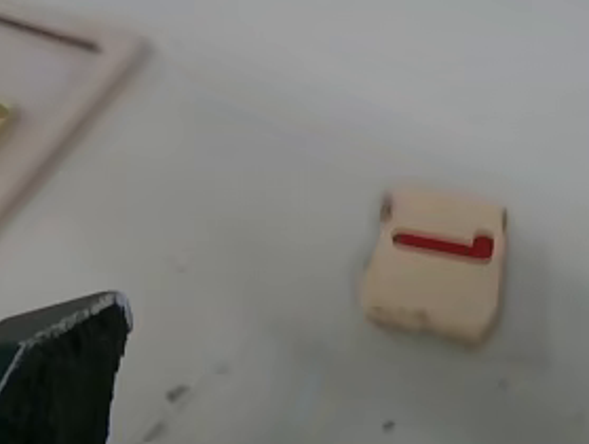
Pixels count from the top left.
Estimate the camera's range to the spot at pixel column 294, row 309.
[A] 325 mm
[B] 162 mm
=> [B] 162 mm
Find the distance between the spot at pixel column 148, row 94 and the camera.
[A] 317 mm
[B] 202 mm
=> [B] 202 mm
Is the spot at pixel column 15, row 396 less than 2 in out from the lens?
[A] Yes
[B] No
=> [B] No
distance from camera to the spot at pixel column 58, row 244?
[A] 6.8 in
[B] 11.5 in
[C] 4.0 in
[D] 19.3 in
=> [A] 6.8 in
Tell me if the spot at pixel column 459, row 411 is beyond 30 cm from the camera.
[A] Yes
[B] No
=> [B] No
